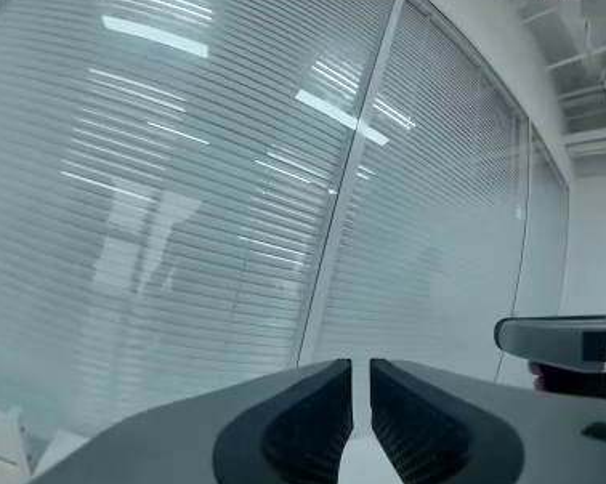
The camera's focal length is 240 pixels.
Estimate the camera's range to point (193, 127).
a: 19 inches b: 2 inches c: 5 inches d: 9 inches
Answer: a
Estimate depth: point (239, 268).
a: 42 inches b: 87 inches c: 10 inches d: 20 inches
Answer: d
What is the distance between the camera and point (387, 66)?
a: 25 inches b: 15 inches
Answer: a
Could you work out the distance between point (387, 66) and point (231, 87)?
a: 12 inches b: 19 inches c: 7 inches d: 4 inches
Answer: b
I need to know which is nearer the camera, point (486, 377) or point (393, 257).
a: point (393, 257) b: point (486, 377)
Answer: a
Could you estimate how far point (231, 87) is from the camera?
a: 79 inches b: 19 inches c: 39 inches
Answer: b
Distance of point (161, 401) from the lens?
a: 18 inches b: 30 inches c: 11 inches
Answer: a
